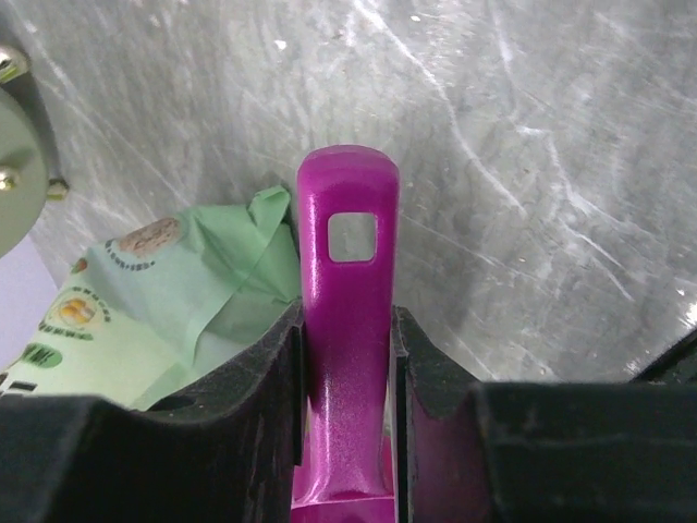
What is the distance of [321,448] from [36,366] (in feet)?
0.532

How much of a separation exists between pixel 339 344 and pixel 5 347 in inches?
36.11

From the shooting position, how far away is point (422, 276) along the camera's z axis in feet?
0.829

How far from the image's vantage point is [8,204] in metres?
0.440

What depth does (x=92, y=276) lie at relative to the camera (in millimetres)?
284

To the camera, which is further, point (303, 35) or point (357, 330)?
point (303, 35)

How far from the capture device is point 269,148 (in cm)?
26.9

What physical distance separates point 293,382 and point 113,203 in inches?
15.71

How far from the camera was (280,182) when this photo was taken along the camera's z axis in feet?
0.920

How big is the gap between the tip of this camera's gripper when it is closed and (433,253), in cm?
10.0

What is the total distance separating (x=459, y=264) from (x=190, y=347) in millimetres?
158

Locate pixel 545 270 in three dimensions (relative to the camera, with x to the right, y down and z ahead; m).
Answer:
(0.086, 0.004, 0.202)

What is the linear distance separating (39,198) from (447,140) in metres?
0.432

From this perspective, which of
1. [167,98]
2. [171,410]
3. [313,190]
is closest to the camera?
[171,410]

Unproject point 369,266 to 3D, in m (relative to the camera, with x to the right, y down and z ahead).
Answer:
(0.006, 0.001, 0.122)

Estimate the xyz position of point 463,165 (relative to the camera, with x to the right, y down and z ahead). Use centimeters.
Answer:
(4.9, -4.1, 19.7)

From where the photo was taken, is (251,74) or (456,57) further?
(251,74)

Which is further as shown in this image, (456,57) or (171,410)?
(456,57)

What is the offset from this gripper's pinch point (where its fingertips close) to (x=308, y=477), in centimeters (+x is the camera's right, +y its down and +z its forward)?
(-1.5, 5.0, 0.1)

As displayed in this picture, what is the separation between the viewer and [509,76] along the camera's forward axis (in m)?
0.165

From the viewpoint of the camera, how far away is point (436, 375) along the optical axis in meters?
0.091

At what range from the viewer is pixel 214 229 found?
0.292m

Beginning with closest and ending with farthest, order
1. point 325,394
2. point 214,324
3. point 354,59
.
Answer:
point 325,394 < point 354,59 < point 214,324

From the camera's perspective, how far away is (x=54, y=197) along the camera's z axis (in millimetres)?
504

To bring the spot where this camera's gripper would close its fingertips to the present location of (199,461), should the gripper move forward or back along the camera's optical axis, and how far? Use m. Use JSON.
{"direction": "back", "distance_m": 0.089}

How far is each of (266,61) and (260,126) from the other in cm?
3.9

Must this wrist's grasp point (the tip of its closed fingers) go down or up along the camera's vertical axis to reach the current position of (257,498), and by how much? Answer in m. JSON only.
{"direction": "down", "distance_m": 0.026}
